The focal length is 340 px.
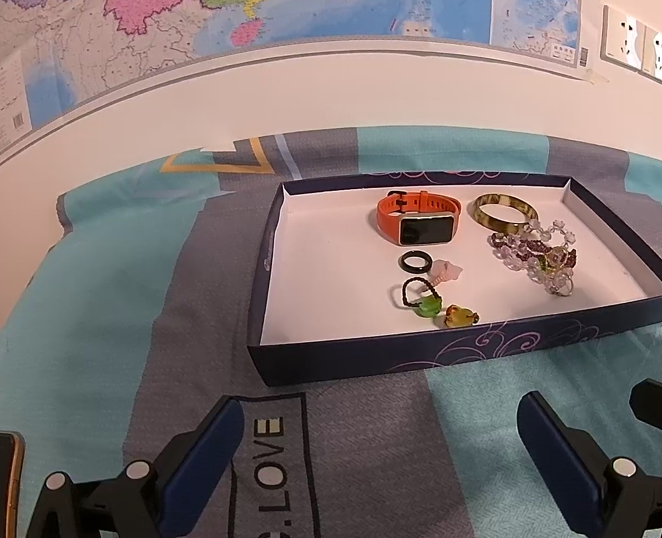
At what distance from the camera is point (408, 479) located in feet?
0.41

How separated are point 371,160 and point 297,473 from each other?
34.0cm

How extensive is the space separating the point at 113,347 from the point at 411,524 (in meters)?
0.21

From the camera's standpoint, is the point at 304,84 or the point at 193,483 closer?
the point at 193,483

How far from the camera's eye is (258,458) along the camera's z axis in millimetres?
138

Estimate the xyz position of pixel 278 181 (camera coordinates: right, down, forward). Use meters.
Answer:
(-0.065, -0.106, 0.402)

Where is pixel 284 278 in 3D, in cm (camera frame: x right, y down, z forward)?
(-3.2, 0.6, 23.6)

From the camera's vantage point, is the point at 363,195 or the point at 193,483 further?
the point at 363,195

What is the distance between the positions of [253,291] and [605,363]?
0.21m

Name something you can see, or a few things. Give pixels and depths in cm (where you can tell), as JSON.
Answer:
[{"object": "olive mottled bangle", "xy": [504, 211]}, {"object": "orange watch", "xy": [417, 216], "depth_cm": 24.1}, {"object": "navy tray", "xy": [488, 345], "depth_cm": 15.9}]

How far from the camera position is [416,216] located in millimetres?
241

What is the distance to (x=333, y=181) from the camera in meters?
0.30

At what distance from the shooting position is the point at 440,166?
0.39 metres

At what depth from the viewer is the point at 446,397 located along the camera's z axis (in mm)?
155

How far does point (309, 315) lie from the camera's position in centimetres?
20.6

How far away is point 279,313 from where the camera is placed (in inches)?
8.28

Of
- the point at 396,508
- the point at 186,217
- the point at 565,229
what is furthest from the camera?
the point at 186,217

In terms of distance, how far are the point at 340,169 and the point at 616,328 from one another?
12.85 inches
